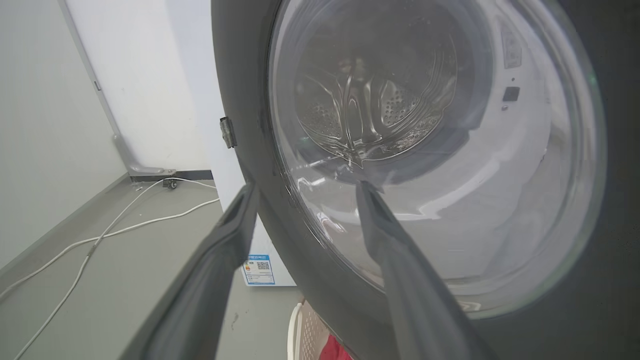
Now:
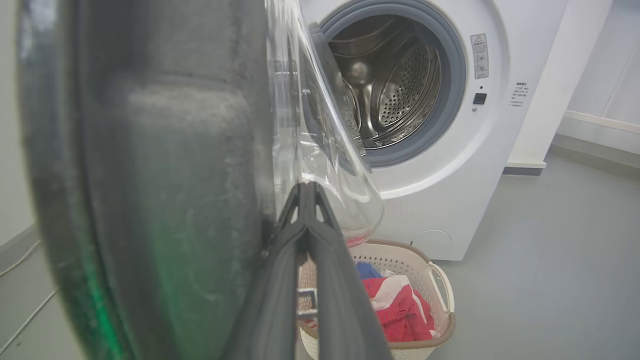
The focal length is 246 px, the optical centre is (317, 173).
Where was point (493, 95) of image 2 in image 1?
[527, 89]
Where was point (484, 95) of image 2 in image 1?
[516, 89]
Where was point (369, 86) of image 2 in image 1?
[367, 83]
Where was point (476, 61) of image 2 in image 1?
[505, 46]
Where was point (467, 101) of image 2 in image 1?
[496, 97]
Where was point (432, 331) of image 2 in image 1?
out of view
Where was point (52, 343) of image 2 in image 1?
out of view
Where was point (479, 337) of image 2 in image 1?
out of view
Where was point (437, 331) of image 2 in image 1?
out of view
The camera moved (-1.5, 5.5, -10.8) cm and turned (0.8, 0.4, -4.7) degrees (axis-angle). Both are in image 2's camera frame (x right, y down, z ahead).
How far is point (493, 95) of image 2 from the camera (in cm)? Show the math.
Same point in image 1: (527, 89)
Lens distortion: too large to triangulate
Estimated depth ≈ 48.7 cm
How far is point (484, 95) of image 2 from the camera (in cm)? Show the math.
Same point in image 1: (516, 89)
Lens distortion: too large to triangulate
Estimated depth ≈ 49.0 cm
